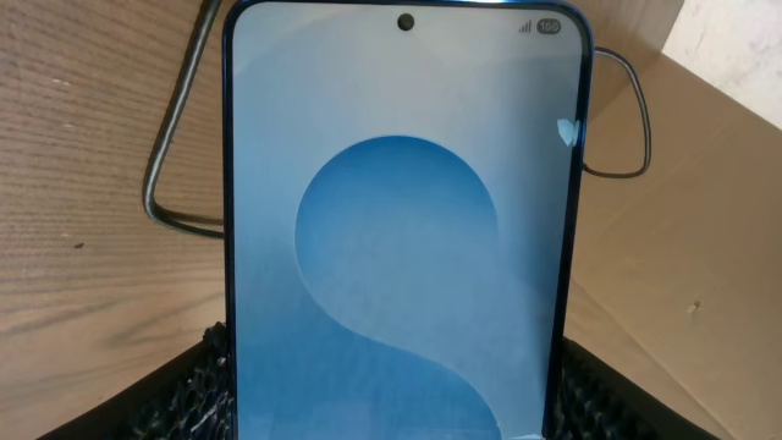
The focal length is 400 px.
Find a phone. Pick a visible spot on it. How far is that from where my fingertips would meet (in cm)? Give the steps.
Where the fingertips would meet: at (389, 360), depth ~ 9.5 cm
Phone: at (408, 103), depth ~ 8.2 cm
Forward = object depth - fingertip depth = 8.2 - 9.5 = -1.3 cm
Right of the fingertips ~ 0.4 cm
Down from the fingertips ~ -5.8 cm
Straight-line distance = sqrt(forward**2 + right**2 + down**2) = sqrt((-1.3)**2 + 0.4**2 + (-5.8)**2) = 6.0 cm
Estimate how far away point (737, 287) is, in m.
0.66
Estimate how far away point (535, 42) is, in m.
0.08
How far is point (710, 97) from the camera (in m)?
0.69
